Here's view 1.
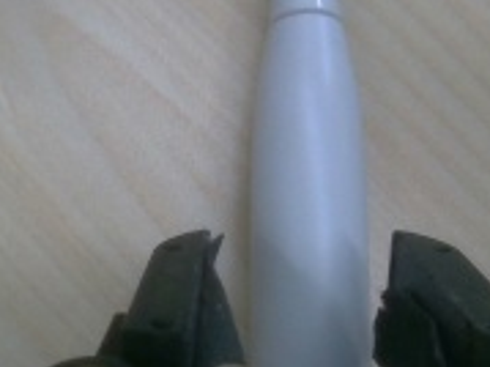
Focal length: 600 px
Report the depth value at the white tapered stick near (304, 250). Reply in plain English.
About 4.0 in.
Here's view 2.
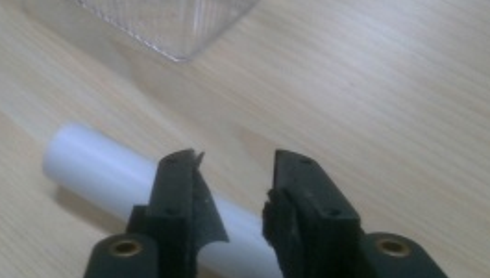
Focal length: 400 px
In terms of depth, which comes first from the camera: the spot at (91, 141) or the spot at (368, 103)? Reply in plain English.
It looks like the spot at (91, 141) is nearer.
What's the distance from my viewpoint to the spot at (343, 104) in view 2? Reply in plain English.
Depth: 8.4 in.
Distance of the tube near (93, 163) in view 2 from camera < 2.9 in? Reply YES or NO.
NO
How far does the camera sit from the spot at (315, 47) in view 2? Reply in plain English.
9.3 in or so.
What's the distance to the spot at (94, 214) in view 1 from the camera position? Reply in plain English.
About 5.3 in.
